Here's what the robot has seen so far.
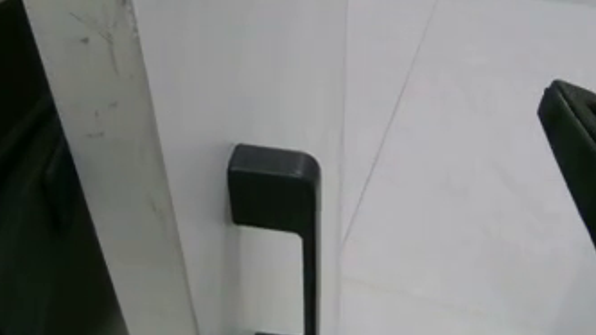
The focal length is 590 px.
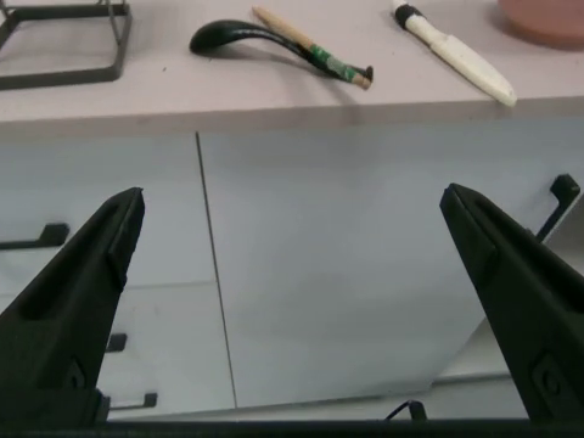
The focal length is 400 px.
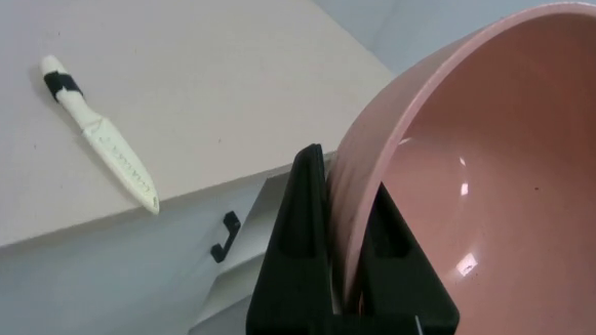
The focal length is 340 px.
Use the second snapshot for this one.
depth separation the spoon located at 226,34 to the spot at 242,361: 27 centimeters.
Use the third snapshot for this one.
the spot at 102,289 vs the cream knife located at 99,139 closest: The cream knife located at 99,139.
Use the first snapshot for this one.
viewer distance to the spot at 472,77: 117 centimeters.
